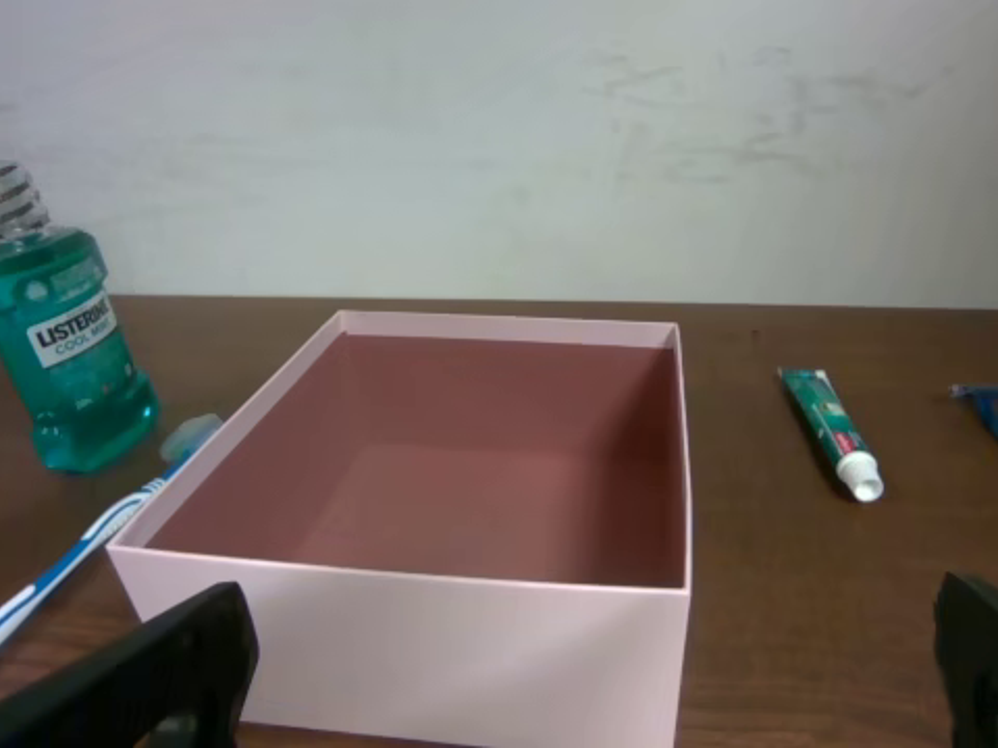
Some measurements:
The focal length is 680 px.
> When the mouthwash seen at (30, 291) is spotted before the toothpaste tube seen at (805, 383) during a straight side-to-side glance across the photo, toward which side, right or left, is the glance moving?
Right
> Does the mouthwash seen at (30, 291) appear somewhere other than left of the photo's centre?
No
